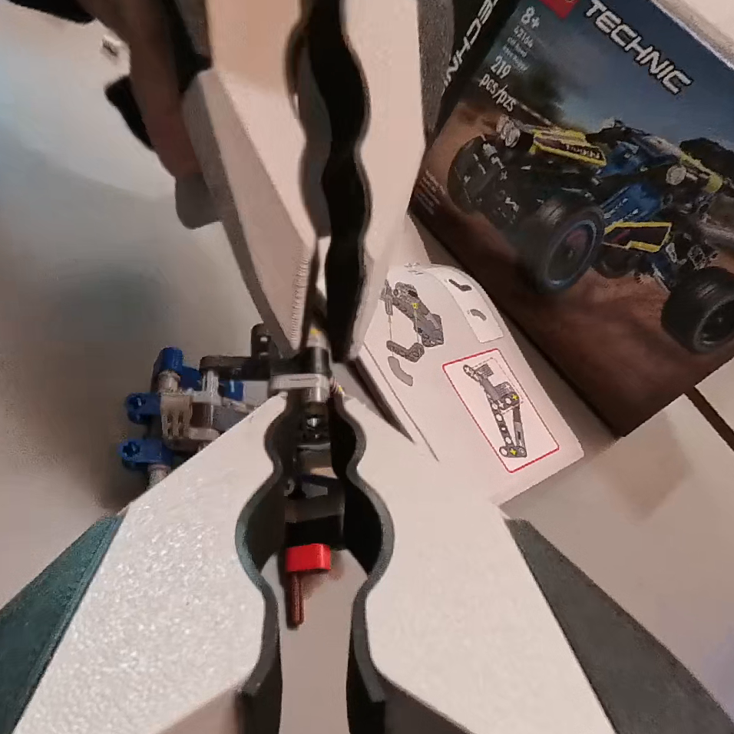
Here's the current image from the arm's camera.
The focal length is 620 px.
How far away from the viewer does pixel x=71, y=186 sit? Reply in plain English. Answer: In this image, the depth of pixel x=71, y=186 is roughly 10.4 in.
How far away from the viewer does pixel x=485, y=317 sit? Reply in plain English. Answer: In this image, the depth of pixel x=485, y=317 is roughly 13.1 in.
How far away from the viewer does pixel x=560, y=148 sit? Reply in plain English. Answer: In this image, the depth of pixel x=560, y=148 is roughly 13.0 in.
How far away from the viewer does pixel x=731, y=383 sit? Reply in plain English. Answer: In this image, the depth of pixel x=731, y=383 is roughly 18.2 in.
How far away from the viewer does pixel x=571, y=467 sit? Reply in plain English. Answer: In this image, the depth of pixel x=571, y=467 is roughly 12.1 in.
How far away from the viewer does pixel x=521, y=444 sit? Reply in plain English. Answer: In this image, the depth of pixel x=521, y=444 is roughly 11.7 in.
